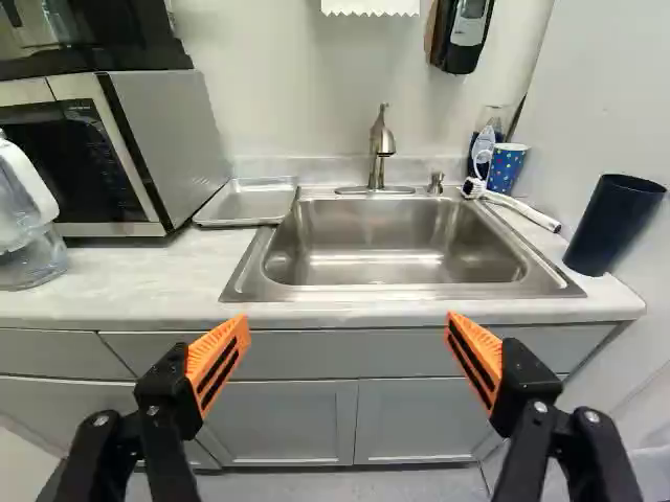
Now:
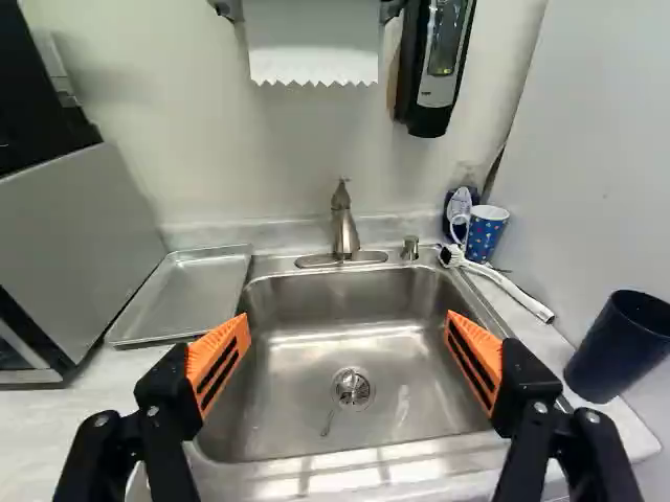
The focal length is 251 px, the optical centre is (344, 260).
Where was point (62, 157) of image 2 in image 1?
[172, 72]
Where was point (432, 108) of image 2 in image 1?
[464, 46]
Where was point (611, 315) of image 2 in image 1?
[603, 188]
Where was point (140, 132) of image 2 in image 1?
[220, 67]
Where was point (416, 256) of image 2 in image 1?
[440, 190]
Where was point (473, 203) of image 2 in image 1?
[497, 141]
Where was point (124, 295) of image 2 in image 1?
[203, 196]
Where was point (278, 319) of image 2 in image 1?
[318, 240]
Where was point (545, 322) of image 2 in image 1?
[553, 232]
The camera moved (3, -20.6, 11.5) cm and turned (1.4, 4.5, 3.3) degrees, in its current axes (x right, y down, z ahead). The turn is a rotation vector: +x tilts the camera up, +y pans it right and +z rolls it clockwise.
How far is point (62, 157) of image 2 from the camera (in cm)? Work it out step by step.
Same point in image 1: (172, 72)
Lens distortion: too large to triangulate
Depth ≈ 40.3 cm
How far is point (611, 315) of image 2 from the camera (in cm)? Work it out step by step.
Same point in image 1: (603, 188)
Lens distortion: too large to triangulate
Depth ≈ 32.3 cm
